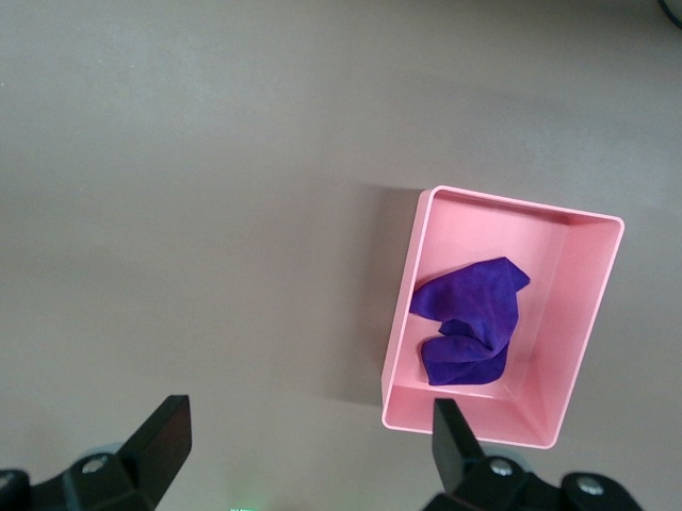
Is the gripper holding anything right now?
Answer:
No, there is nothing held between its open jaws.
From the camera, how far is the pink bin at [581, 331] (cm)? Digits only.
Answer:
53.3
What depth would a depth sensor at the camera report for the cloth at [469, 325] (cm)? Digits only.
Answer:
57.8
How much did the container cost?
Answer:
Can't tell from the photo.
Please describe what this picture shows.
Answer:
A crumpled purple cloth lies in a pink rectangular bin on a plain grey surface, with two black gripper fingers at the bottom edge.
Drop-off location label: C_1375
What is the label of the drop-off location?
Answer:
The drop-off location label is C_1375.
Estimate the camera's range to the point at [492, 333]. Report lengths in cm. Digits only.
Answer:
55.5
